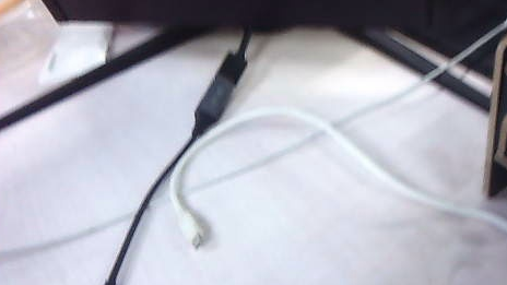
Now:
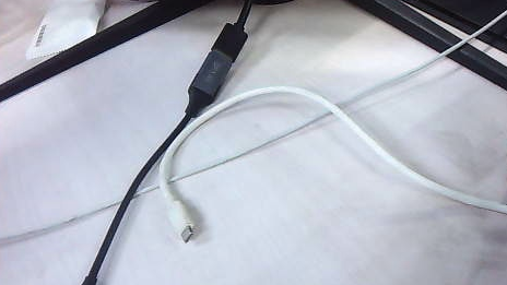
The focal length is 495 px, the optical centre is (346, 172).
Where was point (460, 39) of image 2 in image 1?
[440, 67]
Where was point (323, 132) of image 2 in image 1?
[319, 150]
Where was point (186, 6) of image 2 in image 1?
[189, 34]
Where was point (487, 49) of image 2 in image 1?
[463, 77]
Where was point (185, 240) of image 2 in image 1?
[195, 247]
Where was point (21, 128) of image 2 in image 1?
[36, 147]
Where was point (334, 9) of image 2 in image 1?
[327, 37]
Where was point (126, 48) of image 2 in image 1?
[133, 73]
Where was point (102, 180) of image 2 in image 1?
[116, 195]
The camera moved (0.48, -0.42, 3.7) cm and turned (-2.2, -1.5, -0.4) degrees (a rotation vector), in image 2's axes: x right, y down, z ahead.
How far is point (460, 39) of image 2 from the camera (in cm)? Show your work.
Same point in image 1: (440, 67)
Lens distortion: small
Without the rotation = (440, 67) rotated by (2.2, 1.5, 0.4) degrees = (455, 47)
Parallax in y = 47 - 39 = 8 px, too small to triangulate
Depth: about 37.5 cm
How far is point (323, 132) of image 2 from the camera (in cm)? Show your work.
Same point in image 1: (319, 150)
Lens distortion: small
Without the rotation = (319, 150) rotated by (2.2, 1.5, 0.4) degrees = (332, 131)
Parallax in x = 332 - 323 = 9 px, too small to triangulate
Depth: about 34.4 cm
